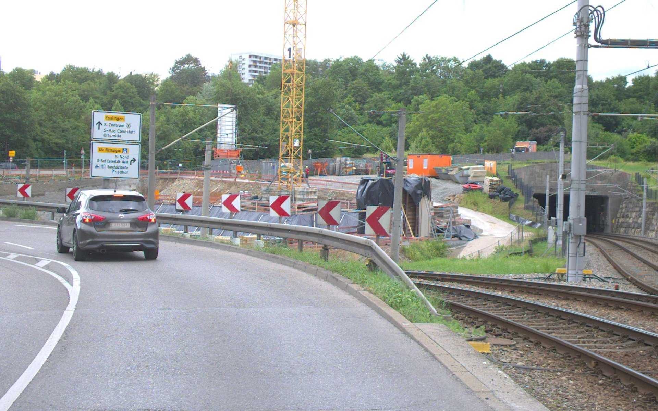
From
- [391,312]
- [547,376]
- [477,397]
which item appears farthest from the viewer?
[391,312]

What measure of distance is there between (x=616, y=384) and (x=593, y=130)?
22.2 m

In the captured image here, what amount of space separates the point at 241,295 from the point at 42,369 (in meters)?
7.82

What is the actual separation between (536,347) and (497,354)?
2.15 metres

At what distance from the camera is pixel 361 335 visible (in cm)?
1363

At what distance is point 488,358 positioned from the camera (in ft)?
42.8

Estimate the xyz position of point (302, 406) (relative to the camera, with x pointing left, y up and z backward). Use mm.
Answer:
(186, -1555, -8946)

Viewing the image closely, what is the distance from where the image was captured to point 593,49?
3290cm

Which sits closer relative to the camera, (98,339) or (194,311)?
(98,339)

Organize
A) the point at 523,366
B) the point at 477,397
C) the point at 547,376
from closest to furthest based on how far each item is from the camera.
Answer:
the point at 477,397 → the point at 547,376 → the point at 523,366

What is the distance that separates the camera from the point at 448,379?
10.5m

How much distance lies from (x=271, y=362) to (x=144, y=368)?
122 centimetres

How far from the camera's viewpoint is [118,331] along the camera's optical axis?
13.8 meters

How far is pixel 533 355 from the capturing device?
1397 centimetres

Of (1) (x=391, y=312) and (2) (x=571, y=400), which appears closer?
(2) (x=571, y=400)

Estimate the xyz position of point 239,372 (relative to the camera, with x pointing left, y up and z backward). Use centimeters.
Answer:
(79, -155, -1068)

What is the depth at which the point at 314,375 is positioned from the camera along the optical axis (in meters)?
10.5

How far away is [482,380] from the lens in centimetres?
1034

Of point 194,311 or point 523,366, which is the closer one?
point 523,366

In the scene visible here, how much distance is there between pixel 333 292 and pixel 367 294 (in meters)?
1.64

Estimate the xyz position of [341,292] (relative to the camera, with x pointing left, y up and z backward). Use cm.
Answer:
(-24, -148, -1917)

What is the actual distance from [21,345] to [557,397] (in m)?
5.65

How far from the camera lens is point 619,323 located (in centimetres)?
1972
